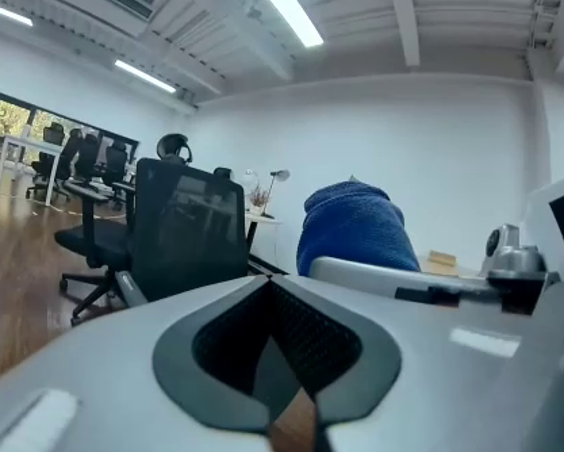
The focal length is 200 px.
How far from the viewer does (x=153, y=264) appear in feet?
1.74

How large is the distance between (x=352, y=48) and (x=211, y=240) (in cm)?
277.1

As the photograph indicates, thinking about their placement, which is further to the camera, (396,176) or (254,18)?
(396,176)

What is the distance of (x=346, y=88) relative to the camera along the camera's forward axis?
2.14 meters

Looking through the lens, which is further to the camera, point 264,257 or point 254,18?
point 264,257

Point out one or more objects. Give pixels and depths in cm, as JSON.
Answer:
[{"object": "chair", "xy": [185, 232], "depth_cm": 64.6}, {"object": "cloth", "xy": [355, 232], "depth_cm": 13.6}]

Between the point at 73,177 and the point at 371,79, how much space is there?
215.26 inches

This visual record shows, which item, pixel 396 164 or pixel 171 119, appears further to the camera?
pixel 171 119

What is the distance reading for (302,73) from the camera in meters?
2.37

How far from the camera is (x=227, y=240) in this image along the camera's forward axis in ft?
2.66

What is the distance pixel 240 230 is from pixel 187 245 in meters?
0.26

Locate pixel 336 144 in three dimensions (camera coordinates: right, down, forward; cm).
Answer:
(66.3, -95.4, 227.7)

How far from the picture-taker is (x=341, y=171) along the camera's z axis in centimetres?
225.1

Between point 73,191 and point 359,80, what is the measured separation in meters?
2.87

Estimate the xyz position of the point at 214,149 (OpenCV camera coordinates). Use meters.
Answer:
(-1.284, -1.420, 3.540)

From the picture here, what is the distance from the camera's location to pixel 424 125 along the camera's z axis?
1.73m

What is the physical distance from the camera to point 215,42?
219.5cm

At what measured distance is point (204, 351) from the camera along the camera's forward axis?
0.244 feet
